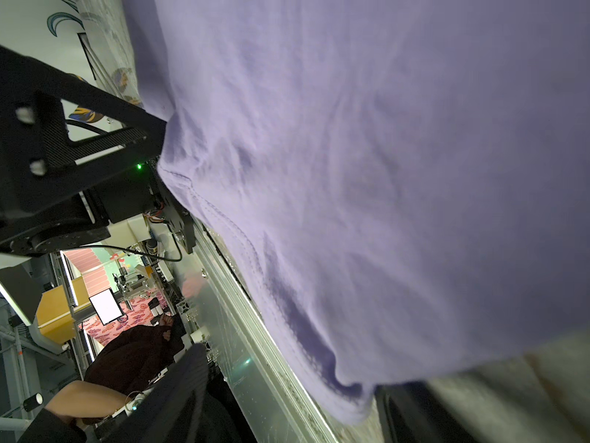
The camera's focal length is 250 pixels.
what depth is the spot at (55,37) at 38.3cm
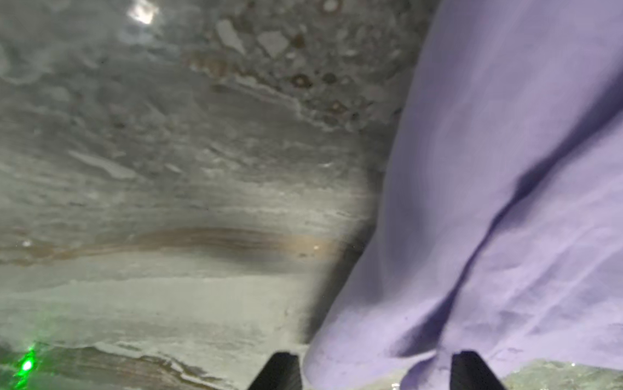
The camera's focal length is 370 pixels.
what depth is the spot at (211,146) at 8.5cm
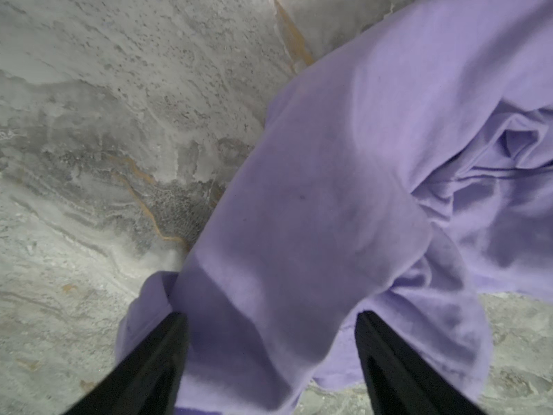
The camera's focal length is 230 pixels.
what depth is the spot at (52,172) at 12.9cm
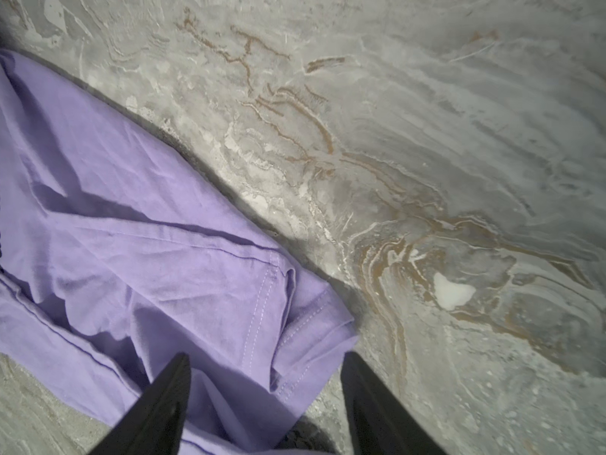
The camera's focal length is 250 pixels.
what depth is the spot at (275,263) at 16.6cm
